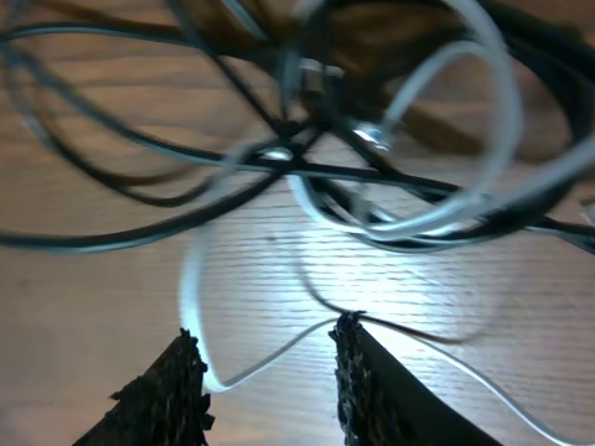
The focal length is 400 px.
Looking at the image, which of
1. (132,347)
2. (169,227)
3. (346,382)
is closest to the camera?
(346,382)

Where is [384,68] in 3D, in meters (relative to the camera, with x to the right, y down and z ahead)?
(0.031, -0.056, 0.150)

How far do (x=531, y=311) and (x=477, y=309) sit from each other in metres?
0.020

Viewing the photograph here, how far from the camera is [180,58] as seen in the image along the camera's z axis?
163mm

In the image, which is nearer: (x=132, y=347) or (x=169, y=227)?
(x=169, y=227)

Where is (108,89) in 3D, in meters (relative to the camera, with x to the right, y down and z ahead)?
(-0.086, -0.061, 0.175)

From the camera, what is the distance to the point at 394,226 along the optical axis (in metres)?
0.172

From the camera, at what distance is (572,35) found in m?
0.136

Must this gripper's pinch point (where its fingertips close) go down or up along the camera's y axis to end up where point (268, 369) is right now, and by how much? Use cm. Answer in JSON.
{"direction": "down", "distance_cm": 4.7}

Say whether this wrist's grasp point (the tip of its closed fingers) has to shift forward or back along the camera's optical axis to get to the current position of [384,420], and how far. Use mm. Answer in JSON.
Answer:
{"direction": "back", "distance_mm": 29}

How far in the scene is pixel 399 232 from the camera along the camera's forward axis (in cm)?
17.3

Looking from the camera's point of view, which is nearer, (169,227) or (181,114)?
(181,114)

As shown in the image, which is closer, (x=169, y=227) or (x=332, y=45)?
(x=332, y=45)

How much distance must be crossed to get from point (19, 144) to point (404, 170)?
0.193 m

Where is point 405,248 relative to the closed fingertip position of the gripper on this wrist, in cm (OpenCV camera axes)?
(5.6, -2.4, 8.2)

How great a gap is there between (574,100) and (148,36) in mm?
160

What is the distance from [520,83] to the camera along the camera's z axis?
14.4cm

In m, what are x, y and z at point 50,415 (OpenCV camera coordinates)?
(-0.192, 0.151, 0.293)

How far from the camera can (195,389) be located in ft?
0.300

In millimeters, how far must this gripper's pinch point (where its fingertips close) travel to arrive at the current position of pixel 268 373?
138

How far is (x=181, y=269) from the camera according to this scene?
0.680 ft

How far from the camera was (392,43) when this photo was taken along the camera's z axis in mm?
147

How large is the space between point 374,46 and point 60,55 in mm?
140

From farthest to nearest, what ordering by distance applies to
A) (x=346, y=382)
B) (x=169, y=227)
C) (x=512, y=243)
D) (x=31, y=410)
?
1. (x=31, y=410)
2. (x=169, y=227)
3. (x=512, y=243)
4. (x=346, y=382)

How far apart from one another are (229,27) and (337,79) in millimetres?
47

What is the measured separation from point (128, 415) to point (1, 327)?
27.9 centimetres

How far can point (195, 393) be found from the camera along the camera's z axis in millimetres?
91
